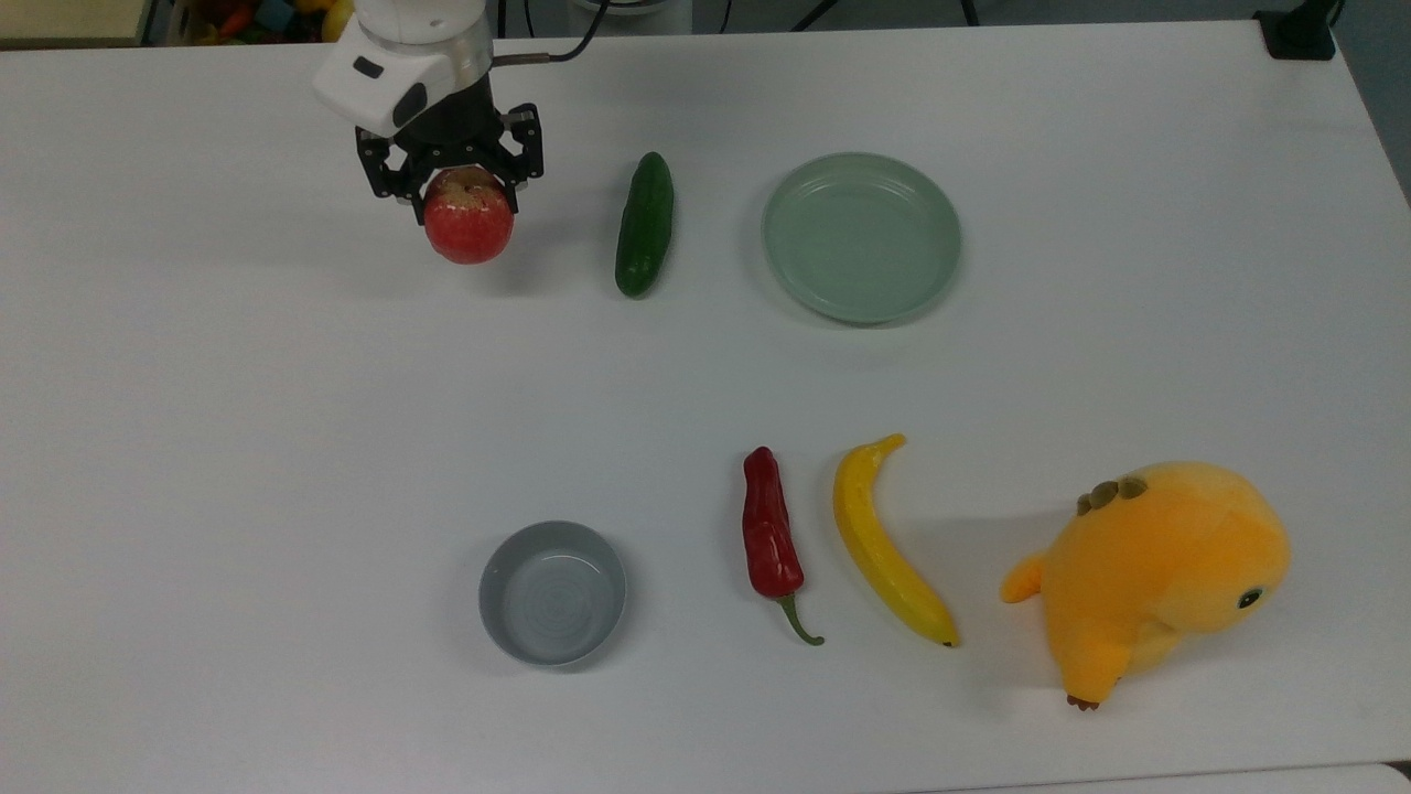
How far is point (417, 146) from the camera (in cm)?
76.5
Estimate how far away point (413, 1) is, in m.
0.62
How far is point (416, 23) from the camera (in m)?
0.63
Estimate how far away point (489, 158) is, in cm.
78.6
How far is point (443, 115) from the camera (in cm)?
71.0
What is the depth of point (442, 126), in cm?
71.9
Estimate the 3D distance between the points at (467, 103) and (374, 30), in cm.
8.6
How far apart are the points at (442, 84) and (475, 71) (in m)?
0.03
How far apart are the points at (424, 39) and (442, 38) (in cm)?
1.1
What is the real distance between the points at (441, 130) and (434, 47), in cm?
8.3
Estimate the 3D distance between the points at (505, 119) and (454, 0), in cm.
14.6
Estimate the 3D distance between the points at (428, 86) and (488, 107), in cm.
8.4
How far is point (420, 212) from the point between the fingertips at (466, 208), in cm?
4.3
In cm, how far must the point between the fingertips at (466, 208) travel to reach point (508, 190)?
4.9
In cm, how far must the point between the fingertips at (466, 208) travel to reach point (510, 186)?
5.3
